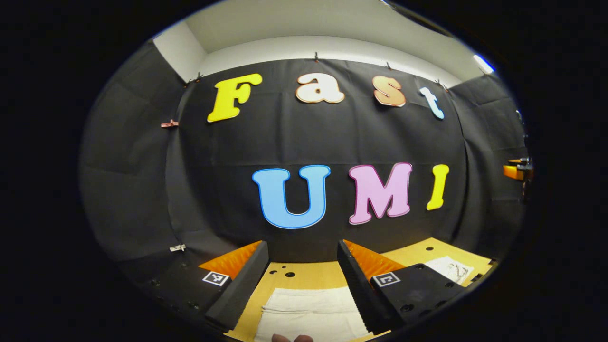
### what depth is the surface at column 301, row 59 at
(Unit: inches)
Estimated at 27.3 inches.

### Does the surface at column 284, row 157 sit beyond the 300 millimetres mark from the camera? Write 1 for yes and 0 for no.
1

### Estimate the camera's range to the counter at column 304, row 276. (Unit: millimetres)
It's 635 millimetres away.

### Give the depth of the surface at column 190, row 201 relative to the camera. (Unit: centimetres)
The depth is 63.7 centimetres.

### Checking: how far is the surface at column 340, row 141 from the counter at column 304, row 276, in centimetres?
It's about 81.3 centimetres.

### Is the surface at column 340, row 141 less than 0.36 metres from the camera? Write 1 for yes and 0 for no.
0

